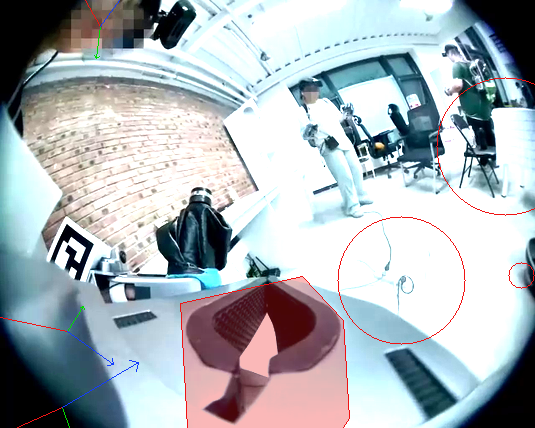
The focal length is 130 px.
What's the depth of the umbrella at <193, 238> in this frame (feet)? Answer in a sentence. The depth of the umbrella at <193, 238> is 0.5 feet.
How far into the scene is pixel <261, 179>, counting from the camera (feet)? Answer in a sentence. The depth of pixel <261, 179> is 5.7 feet.
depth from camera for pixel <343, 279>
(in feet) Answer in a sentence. In camera coordinates, pixel <343, 279> has a depth of 2.3 feet.
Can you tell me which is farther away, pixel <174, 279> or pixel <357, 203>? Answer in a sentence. Of pixel <174, 279> and pixel <357, 203>, the more distant from the viewpoint is pixel <357, 203>.
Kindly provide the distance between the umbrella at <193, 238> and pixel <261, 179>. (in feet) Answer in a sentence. From the umbrella at <193, 238> to pixel <261, 179> it is 5.5 feet.
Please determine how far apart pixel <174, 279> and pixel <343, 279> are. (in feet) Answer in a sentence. The segment joining pixel <174, 279> and pixel <343, 279> has a length of 3.1 feet.
